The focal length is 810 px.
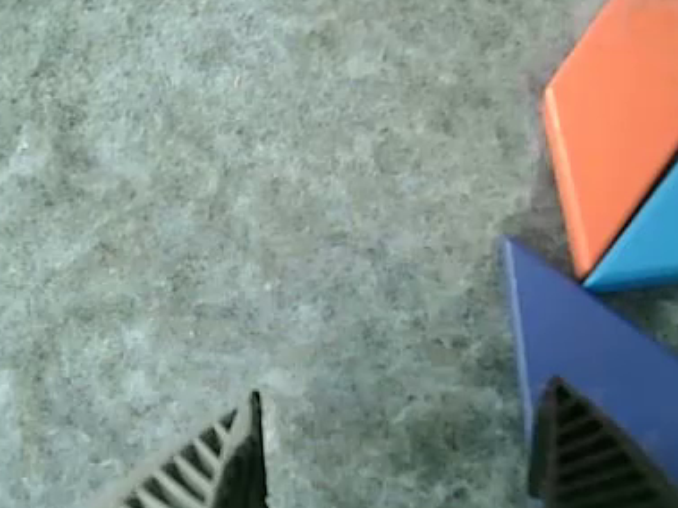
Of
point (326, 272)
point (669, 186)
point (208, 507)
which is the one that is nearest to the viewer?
point (208, 507)

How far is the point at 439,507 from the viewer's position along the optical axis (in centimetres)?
14.3

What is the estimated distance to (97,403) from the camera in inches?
6.46

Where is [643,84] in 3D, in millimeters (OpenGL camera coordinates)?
(54, 30, -146)

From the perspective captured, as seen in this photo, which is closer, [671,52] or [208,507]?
[208,507]

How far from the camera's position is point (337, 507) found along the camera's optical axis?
0.482 feet

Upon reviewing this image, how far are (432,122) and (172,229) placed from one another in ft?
0.191

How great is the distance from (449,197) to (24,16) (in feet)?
0.371

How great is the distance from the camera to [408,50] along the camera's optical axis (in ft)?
0.550

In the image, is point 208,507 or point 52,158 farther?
point 52,158

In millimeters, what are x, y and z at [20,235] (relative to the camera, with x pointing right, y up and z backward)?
(-70, 4, -180)

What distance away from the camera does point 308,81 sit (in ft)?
0.563

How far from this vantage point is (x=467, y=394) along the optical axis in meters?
0.146

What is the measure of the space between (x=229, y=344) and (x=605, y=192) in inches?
3.01

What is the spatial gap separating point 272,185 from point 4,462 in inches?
3.14

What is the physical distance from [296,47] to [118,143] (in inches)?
1.74

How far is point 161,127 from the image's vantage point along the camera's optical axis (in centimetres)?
17.8

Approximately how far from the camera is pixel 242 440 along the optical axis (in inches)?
4.49

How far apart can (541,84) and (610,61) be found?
0.56 inches

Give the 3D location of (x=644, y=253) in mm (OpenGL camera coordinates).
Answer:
(52, 0, -137)

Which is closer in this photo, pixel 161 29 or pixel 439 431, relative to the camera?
pixel 439 431

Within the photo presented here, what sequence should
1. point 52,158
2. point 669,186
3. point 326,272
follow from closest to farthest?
point 669,186 < point 326,272 < point 52,158

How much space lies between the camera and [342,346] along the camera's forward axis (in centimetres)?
15.5
